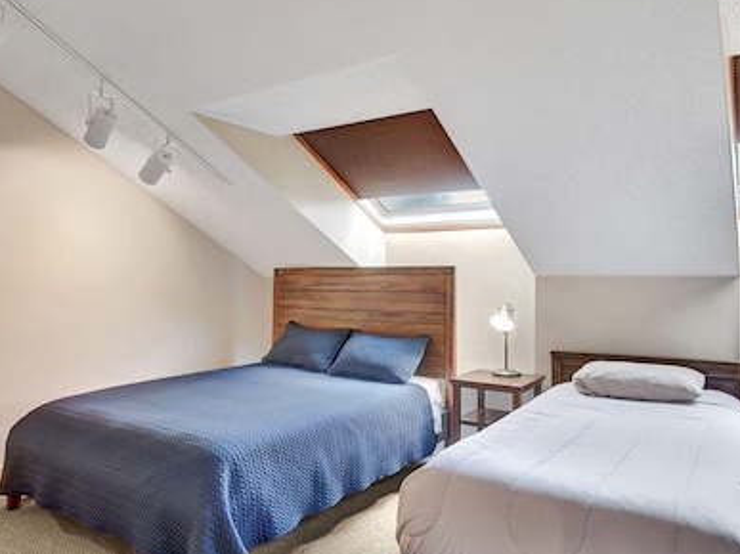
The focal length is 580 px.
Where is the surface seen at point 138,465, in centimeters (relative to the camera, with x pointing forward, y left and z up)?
(231, 95, -78)

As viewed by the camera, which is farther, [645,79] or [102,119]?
[102,119]

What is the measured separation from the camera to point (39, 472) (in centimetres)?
266

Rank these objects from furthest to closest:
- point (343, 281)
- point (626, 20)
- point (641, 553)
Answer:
point (343, 281)
point (626, 20)
point (641, 553)

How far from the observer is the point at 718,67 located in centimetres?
216

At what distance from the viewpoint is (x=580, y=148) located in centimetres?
269

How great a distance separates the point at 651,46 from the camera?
215 cm

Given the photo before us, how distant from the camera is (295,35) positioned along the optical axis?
7.88ft

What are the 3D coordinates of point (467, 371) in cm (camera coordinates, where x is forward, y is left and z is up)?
(397, -66, -66)

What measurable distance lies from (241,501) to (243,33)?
1.91 meters

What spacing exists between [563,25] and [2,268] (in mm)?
3223

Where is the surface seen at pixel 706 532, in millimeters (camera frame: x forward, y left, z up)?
(1386, -803, -612)

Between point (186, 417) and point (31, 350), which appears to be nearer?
point (186, 417)

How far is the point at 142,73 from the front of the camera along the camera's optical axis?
2.91m

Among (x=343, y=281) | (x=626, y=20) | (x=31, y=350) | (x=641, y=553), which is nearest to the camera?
(x=641, y=553)

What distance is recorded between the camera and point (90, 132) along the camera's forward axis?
277 centimetres

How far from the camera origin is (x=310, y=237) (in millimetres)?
4105

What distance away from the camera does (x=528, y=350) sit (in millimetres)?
3831

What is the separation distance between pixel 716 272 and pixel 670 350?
491mm

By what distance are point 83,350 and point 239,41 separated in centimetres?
237

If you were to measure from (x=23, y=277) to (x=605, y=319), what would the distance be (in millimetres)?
3525

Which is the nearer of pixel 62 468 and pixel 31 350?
pixel 62 468

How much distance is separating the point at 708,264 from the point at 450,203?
162 centimetres
